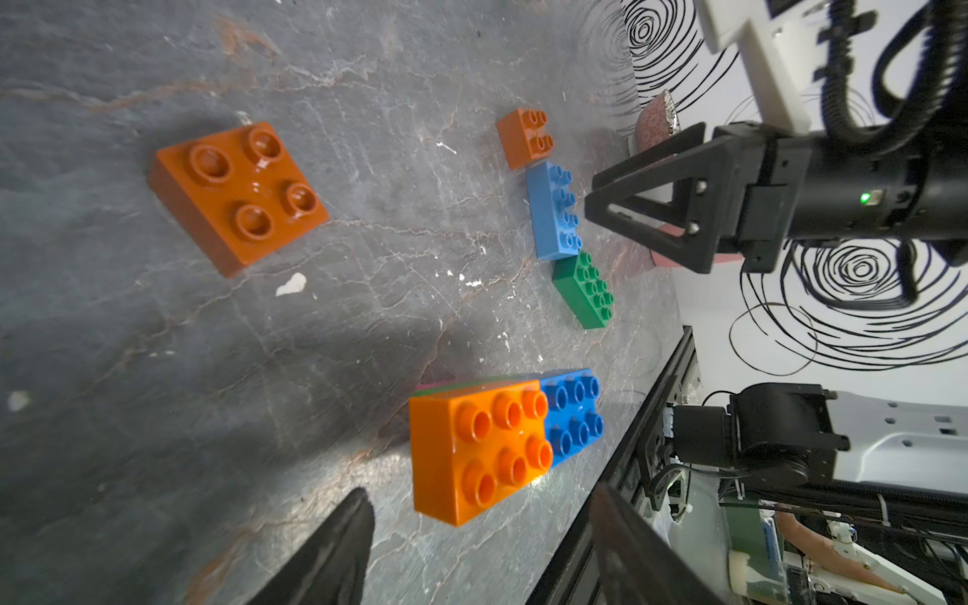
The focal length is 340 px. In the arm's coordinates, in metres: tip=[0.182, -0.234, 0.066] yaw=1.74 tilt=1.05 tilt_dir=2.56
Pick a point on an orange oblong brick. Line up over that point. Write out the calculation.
Orange oblong brick: at (480, 450)
Going straight down, the gripper lands at: (480, 497)
Gap right in the picture ≈ 0.001 m
Gap up in the picture ≈ 0.011 m
Picture right, in the arm's axes = (cos(yaw), sin(yaw)) = (cos(1.74), sin(1.74)) = (-0.168, 0.986)
Picture up, in the arm's axes = (-sin(yaw), cos(yaw)) = (-0.986, -0.168)
Move = gap right × picture right + gap up × picture up = 0.001 × (-0.168, 0.986) + 0.011 × (-0.986, -0.168) = (-0.011, -0.001) m
Target = tip + move = (0.182, -0.234) + (-0.011, -0.001) = (0.171, -0.235) m
Distance to move = √((-0.011)² + (-0.001)²) = 0.011 m
Lined up before moving (within 0.02 m)? 0.011 < 0.02, so yes
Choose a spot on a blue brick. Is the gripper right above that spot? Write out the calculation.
Blue brick: at (575, 415)
Going straight down, the gripper lands at: (480, 497)
Gap right in the picture ≈ 0.065 m
Gap up in the picture ≈ 0.016 m
Picture right, in the arm's axes = (cos(yaw), sin(yaw)) = (cos(1.74), sin(1.74)) = (-0.168, 0.986)
Picture up, in the arm's axes = (-sin(yaw), cos(yaw)) = (-0.986, -0.168)
Move = gap right × picture right + gap up × picture up = 0.065 × (-0.168, 0.986) + 0.016 × (-0.986, -0.168) = (-0.027, 0.061) m
Target = tip + move = (0.182, -0.234) + (-0.027, 0.061) = (0.155, -0.173) m
Distance to move = √((-0.027)² + 0.061²) = 0.067 m
Lined up (within 0.02 m)? 0.067 ≥ 0.02, so no
